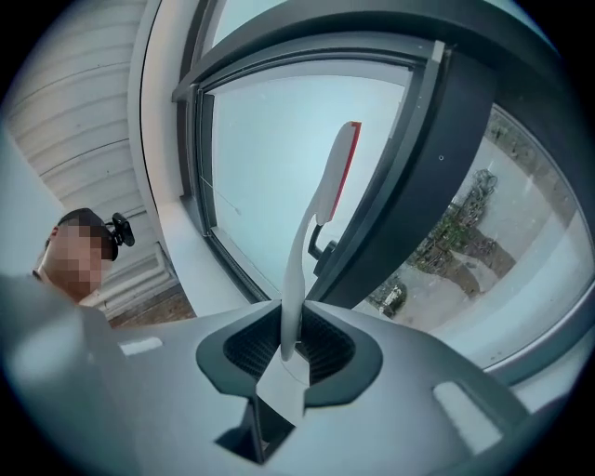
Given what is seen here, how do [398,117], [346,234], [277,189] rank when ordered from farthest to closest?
[277,189] → [346,234] → [398,117]

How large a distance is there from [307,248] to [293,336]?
0.290m

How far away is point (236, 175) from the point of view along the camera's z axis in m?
0.503

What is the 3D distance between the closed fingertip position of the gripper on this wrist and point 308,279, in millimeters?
332

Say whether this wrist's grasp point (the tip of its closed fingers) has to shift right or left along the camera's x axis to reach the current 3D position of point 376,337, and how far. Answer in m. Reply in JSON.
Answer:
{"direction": "right", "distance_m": 0.043}

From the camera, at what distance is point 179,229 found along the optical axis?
0.854m

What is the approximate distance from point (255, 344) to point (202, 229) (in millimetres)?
919

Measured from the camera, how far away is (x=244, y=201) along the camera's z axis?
1.735 ft

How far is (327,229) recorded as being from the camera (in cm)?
31.3

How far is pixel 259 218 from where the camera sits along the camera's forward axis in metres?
0.501

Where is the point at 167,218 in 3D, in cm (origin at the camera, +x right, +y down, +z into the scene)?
(-103.2, -11.2, 88.6)

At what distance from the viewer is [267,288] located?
63.1 centimetres

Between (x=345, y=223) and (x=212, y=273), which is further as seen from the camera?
(x=212, y=273)

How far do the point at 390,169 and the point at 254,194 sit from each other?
0.420m

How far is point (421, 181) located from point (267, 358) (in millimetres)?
234

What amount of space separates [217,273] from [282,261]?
1.492 feet

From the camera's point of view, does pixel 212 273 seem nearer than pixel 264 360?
No

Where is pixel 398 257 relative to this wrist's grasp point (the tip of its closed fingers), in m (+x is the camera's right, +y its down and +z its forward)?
(0.157, -0.017, 0.075)

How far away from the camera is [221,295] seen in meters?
0.624

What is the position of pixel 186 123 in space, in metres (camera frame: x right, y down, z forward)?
(-0.841, -0.835, 0.734)

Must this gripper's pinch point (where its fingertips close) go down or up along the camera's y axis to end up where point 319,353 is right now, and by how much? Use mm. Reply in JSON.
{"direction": "down", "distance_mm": 25}

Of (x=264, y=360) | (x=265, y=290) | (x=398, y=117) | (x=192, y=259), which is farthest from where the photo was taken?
(x=192, y=259)

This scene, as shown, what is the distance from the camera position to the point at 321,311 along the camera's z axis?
7.9cm

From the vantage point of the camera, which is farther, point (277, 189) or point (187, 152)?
point (187, 152)

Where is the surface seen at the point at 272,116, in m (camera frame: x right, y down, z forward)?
(-0.062, -0.297, 0.296)

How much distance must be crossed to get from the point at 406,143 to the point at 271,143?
1.051 ft

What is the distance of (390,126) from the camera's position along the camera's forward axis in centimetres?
16.3
